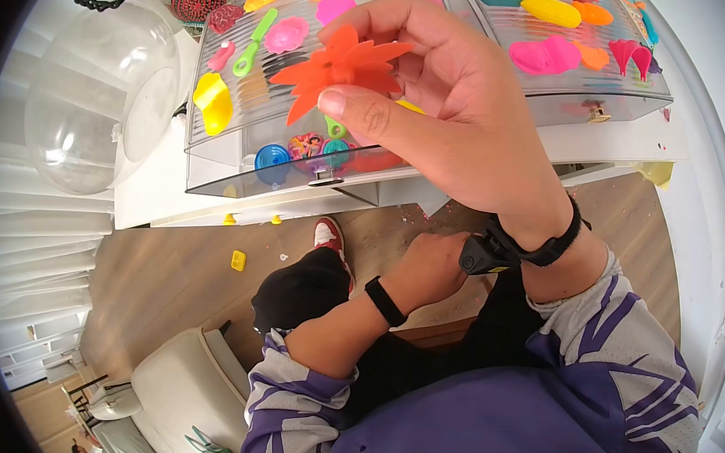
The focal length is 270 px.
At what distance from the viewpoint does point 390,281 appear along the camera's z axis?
350mm

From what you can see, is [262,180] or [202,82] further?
[262,180]

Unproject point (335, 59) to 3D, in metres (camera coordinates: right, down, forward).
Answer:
(-0.014, -0.080, 0.111)

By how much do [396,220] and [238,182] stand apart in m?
0.715

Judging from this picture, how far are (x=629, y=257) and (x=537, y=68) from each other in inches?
56.34

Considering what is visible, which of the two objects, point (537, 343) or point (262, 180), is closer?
point (537, 343)

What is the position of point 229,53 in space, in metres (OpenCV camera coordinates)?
(-0.165, -0.204, 0.243)

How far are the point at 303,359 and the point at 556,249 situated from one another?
33.4 centimetres

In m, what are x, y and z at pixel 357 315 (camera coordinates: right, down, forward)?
(-0.008, 0.118, 0.343)

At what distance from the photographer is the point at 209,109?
0.240 metres

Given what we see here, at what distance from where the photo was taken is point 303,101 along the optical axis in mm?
131

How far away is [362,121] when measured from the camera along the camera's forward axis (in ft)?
0.396

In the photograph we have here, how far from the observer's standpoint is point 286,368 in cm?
32.3

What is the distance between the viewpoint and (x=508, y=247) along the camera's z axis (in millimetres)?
197

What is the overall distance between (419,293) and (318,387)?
0.635 ft

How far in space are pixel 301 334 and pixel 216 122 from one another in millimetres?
302

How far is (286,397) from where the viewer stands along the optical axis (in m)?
0.294

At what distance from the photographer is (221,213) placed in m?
0.561

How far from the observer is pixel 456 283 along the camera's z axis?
1.183 ft

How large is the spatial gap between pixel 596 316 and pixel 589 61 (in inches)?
11.24
